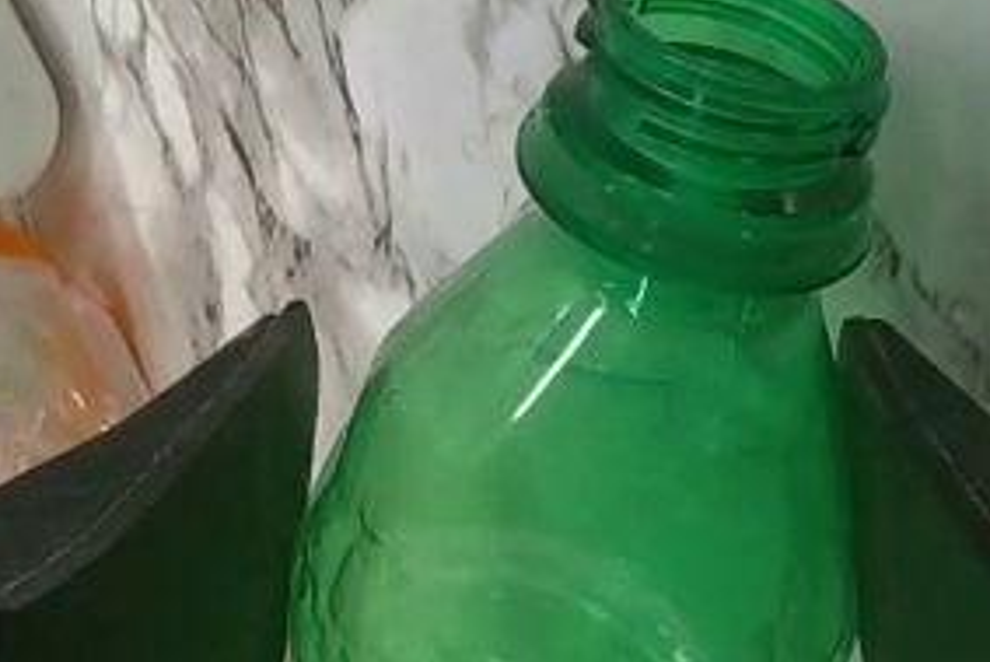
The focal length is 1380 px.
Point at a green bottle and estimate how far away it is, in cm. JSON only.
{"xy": [571, 635], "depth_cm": 11.9}
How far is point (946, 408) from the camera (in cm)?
11.7
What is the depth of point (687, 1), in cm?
12.2
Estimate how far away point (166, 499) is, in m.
0.098
